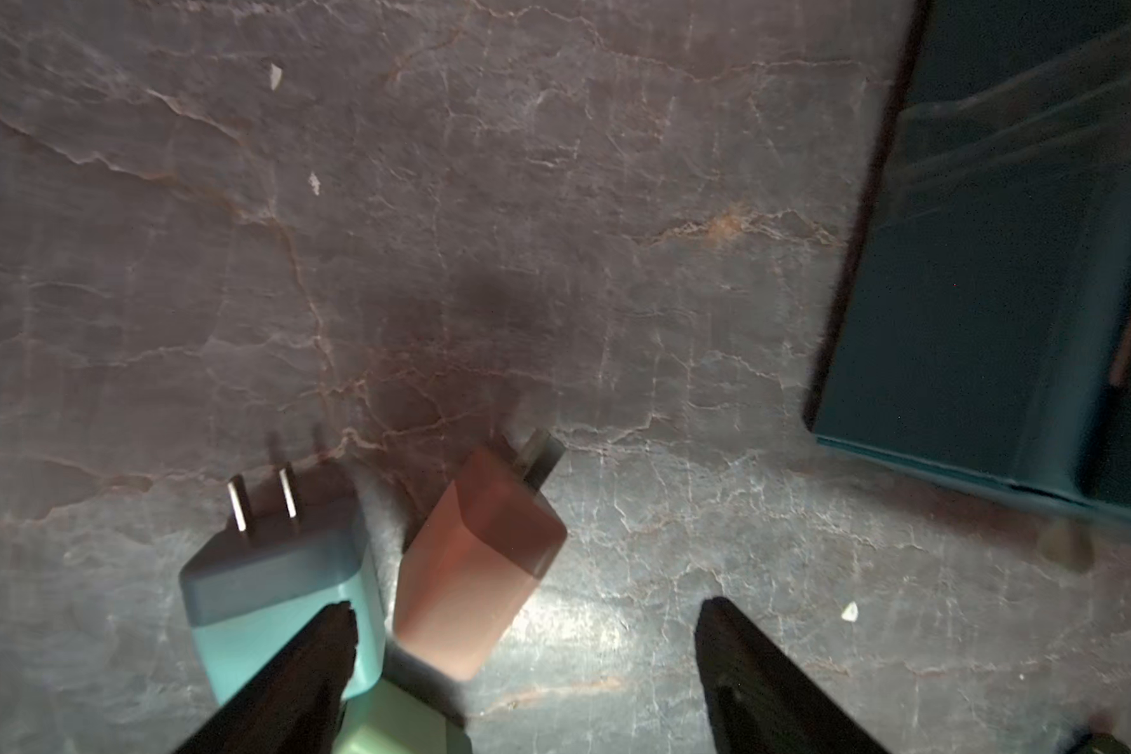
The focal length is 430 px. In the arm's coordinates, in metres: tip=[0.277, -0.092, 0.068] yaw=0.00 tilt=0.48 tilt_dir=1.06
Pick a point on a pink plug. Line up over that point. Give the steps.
Pink plug: at (478, 561)
Where the gripper would land: (512, 587)
Gap right in the picture: about -0.009 m
Gap up in the picture: about 0.007 m
Picture right, in the arm's axes = (cos(yaw), sin(yaw)) = (cos(0.00), sin(0.00)) = (1.000, 0.000)
Picture up, in the arm's axes = (-sin(yaw), cos(yaw)) = (0.000, 1.000)
Move = gap right * picture right + gap up * picture up = -0.009 * (1.000, 0.000) + 0.007 * (0.000, 1.000) = (-0.009, 0.007) m
New position = tip + move = (0.277, -0.092) + (-0.009, 0.007) = (0.268, -0.085) m
Length of the move = sqrt((-0.009)^2 + 0.007^2) = 0.011 m
Lined up already (within 0.02 m)? 0.011 < 0.02, so yes
